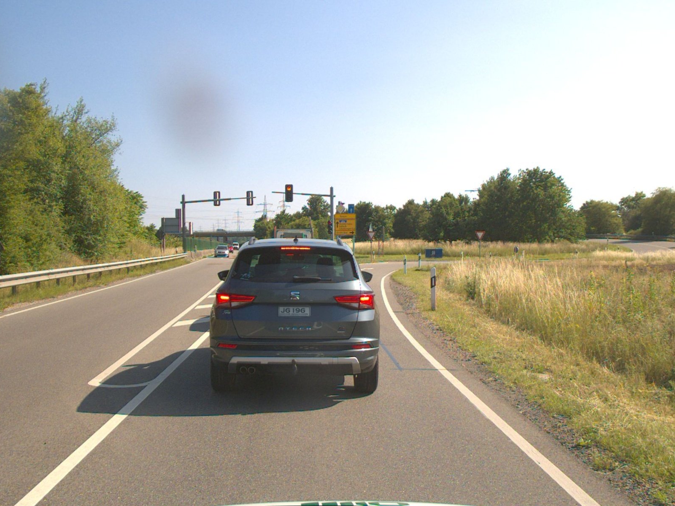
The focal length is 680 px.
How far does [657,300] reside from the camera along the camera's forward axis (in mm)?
11501

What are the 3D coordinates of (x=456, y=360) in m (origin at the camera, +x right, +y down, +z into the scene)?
(1.65, 1.42, 9.53)

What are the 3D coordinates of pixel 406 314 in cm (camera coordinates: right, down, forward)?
(163, 139, 1608)

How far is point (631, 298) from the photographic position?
12.6 meters

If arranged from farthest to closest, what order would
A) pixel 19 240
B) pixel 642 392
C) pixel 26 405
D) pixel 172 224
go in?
pixel 172 224
pixel 19 240
pixel 642 392
pixel 26 405

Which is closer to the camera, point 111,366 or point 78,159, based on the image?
point 111,366

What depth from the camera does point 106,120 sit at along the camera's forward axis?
1467 inches

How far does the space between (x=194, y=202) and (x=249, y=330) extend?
62.2 meters

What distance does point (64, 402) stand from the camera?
21.7ft

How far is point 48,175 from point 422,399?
29725 millimetres

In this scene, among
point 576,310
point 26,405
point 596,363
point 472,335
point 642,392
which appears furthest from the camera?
point 576,310

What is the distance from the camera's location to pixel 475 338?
1163cm

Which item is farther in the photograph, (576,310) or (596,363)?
(576,310)

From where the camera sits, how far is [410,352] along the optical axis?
10215 millimetres

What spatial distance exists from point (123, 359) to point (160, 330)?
3104 mm

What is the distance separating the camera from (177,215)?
60.5 m

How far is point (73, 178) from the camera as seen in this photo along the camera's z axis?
35.1 meters

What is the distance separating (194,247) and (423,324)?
57770mm

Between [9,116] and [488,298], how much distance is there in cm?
1728

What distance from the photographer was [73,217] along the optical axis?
34.6m

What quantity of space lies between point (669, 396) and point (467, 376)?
7.57 feet

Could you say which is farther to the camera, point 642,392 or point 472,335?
point 472,335

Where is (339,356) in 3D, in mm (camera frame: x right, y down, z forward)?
(17, 956, 6575)
